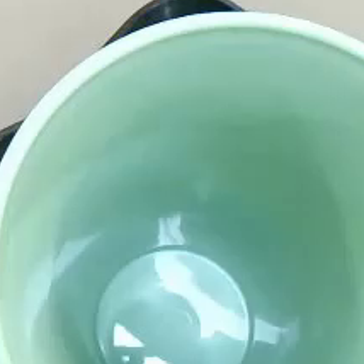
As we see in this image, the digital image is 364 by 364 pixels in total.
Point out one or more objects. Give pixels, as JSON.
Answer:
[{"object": "pale green tumbler", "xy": [237, 281]}]

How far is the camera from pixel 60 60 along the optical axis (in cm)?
27.5

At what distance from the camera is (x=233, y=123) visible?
0.128 metres

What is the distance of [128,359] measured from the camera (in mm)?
200

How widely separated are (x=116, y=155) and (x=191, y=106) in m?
0.019

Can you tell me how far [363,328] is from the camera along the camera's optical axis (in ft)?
0.426

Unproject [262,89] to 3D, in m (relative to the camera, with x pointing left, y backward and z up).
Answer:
(-0.016, -0.120, 0.018)

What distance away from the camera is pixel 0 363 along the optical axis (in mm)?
81

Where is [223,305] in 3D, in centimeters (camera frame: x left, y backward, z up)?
(-1.4, -20.4, -4.1)

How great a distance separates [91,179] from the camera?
0.415ft

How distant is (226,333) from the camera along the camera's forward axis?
20.3 cm

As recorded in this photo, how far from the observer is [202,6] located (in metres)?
0.259
